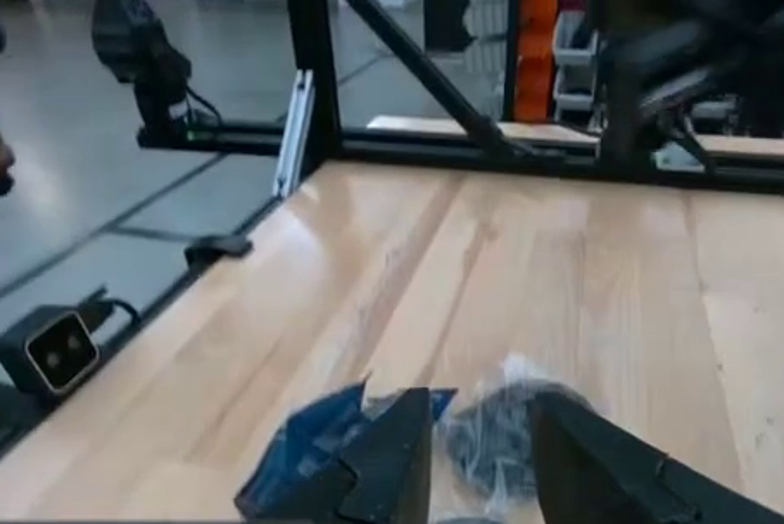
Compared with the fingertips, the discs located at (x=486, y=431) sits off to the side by 2.5cm right.
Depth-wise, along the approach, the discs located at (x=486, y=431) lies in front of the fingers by 18.0cm.
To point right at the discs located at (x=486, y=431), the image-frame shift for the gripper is down.
